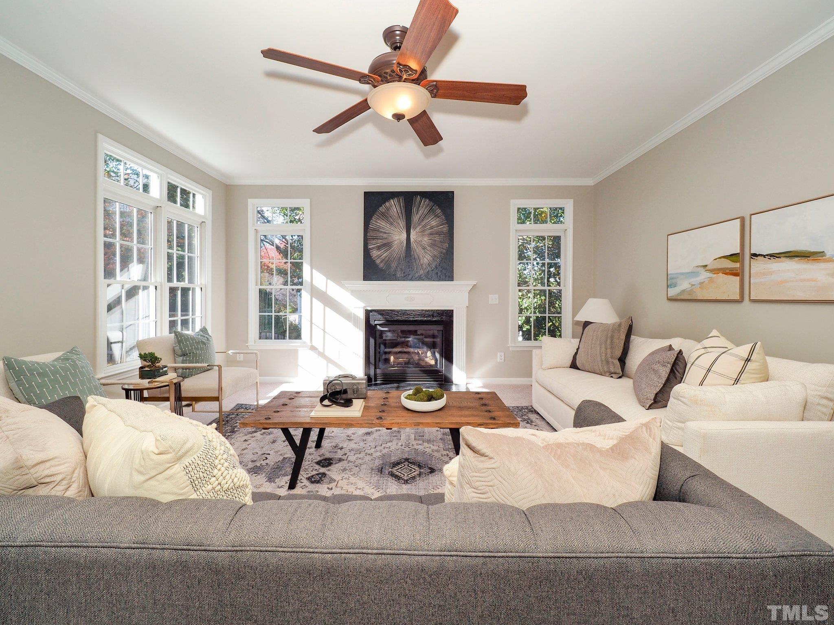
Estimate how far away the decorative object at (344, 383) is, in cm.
241.5
